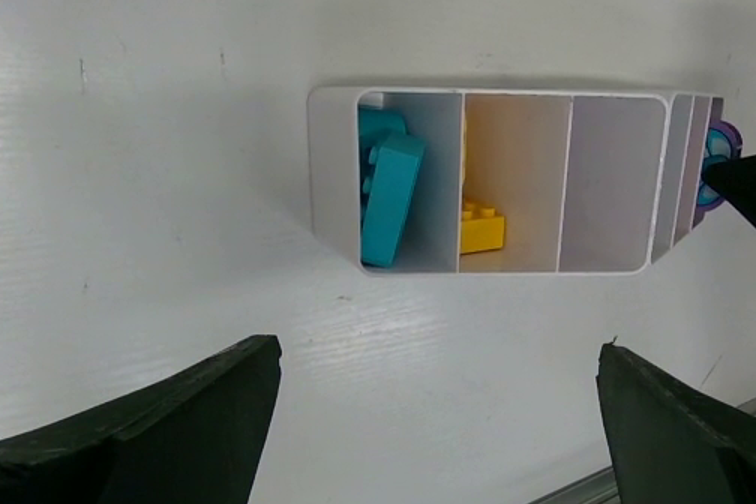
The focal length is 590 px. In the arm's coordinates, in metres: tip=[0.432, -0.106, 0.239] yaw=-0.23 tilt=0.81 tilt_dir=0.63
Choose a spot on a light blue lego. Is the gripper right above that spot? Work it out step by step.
Light blue lego: at (390, 173)
Going straight down, the gripper lands at: (224, 218)
Offset right in the picture: about 0.063 m
Offset up in the picture: about 0.028 m
Picture right, in the arm's axes = (cos(yaw), sin(yaw)) = (cos(-0.23), sin(-0.23)) = (0.974, -0.228)
Picture up, in the arm's axes = (-sin(yaw), cos(yaw)) = (0.228, 0.974)
Move = offset right * picture right + offset up * picture up = 0.063 * (0.974, -0.228) + 0.028 * (0.228, 0.974) = (0.068, 0.013) m
New position = tip + move = (0.432, -0.106) + (0.068, 0.013) = (0.500, -0.093) m
Length of the move = sqrt(0.068^2 + 0.013^2) = 0.069 m
Lined up (within 0.02 m)? 0.069 >= 0.02, so no
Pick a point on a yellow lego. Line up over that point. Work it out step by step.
Yellow lego: at (483, 228)
Going straight down, the gripper lands at: (224, 218)
Offset right in the picture: about 0.129 m
Offset up in the picture: about -0.009 m
Picture right, in the arm's axes = (cos(yaw), sin(yaw)) = (cos(-0.23), sin(-0.23)) = (0.974, -0.228)
Picture up, in the arm's axes = (-sin(yaw), cos(yaw)) = (0.228, 0.974)
Move = offset right * picture right + offset up * picture up = 0.129 * (0.974, -0.228) + (-0.009) * (0.228, 0.974) = (0.124, -0.038) m
New position = tip + move = (0.432, -0.106) + (0.124, -0.038) = (0.556, -0.144) m
Length of the move = sqrt(0.124^2 + (-0.038)^2) = 0.130 m
Lined up already (within 0.02 m)? 0.130 >= 0.02, so no
